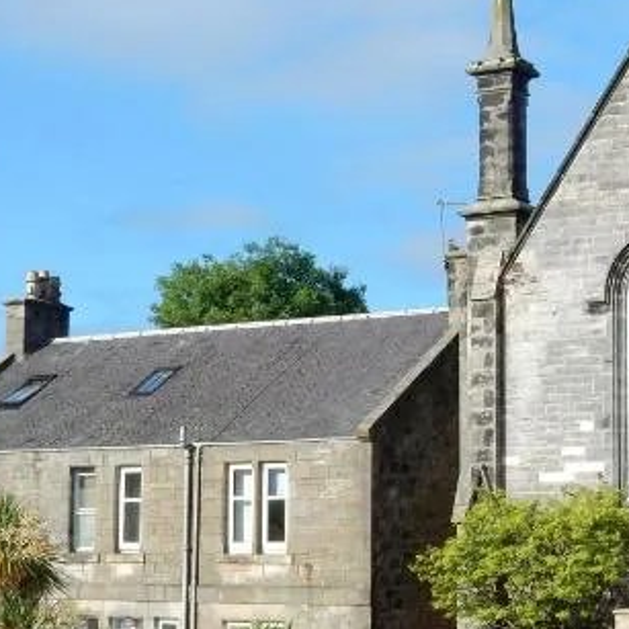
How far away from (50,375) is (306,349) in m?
7.70

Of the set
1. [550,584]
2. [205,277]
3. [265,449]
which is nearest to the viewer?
[550,584]

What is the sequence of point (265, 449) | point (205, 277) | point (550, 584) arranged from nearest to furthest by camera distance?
point (550, 584) → point (265, 449) → point (205, 277)

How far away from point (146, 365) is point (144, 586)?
21.1 ft

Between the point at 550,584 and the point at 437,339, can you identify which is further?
the point at 437,339

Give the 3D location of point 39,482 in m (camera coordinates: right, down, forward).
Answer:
(-6.20, 3.79, 40.23)

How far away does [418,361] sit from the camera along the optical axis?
120 ft

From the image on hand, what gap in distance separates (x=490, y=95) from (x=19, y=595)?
1522cm

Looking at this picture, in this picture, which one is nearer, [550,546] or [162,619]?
[550,546]

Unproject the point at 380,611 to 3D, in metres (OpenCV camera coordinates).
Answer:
(1.29, 5.85, 34.91)

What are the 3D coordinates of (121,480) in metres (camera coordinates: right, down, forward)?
(-4.21, 3.63, 38.97)

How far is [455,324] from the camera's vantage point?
37.2 m

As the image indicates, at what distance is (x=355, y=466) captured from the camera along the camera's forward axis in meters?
35.1

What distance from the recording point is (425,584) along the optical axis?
3600 centimetres

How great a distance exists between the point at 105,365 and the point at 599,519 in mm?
16190

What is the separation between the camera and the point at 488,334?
111 ft

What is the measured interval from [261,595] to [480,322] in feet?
24.0

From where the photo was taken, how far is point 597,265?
3290cm

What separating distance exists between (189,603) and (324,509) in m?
4.01

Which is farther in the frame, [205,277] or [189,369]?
[205,277]

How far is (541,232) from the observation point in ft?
111

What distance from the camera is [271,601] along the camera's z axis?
118 ft

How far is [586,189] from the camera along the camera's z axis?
33240mm
